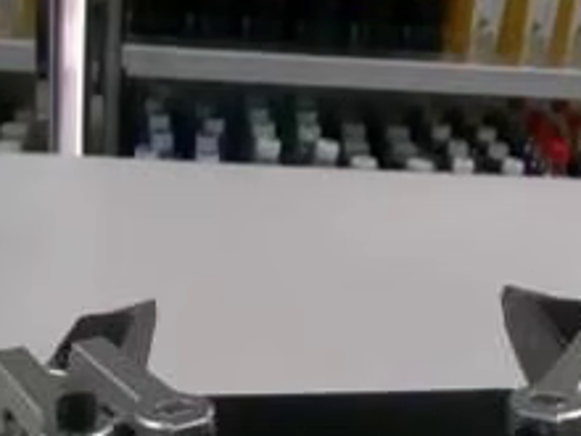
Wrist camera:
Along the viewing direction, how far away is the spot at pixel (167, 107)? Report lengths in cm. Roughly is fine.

Estimated at 136 centimeters.

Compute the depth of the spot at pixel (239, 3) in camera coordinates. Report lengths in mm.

1120 millimeters from the camera.

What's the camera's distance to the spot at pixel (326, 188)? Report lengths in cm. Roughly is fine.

Looks like 60 centimeters.

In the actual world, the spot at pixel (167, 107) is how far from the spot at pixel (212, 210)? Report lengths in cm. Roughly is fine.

Roughly 83 centimeters in a straight line.

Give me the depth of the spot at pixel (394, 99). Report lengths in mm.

The camera is 1426 millimeters from the spot at pixel (394, 99).

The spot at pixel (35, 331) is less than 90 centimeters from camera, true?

yes

